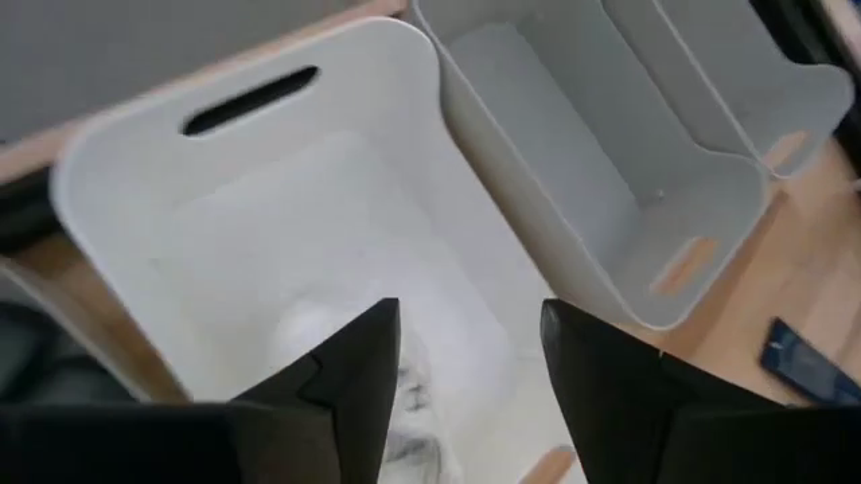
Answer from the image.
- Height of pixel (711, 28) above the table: 33 millimeters
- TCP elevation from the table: 121 millimeters
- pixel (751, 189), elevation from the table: 75 millimeters
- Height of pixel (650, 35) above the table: 70 millimeters
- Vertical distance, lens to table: 220 millimeters
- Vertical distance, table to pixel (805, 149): 74 millimeters
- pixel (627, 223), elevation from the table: 0 millimeters
